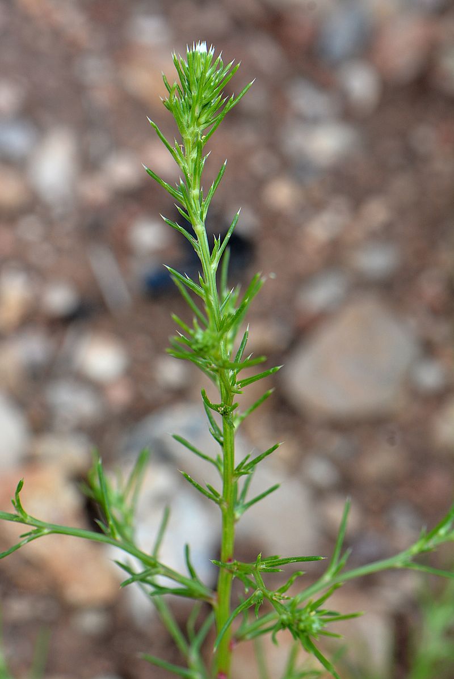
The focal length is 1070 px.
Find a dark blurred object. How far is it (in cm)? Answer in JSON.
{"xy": [192, 262], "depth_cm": 36.9}
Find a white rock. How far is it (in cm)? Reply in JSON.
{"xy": [352, 365], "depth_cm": 35.5}
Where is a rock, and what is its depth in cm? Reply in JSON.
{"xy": [177, 531], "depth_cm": 29.3}
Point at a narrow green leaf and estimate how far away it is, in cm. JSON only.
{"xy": [340, 538], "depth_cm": 20.6}
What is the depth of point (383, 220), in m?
0.396
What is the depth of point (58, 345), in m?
0.350
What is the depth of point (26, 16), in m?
0.423
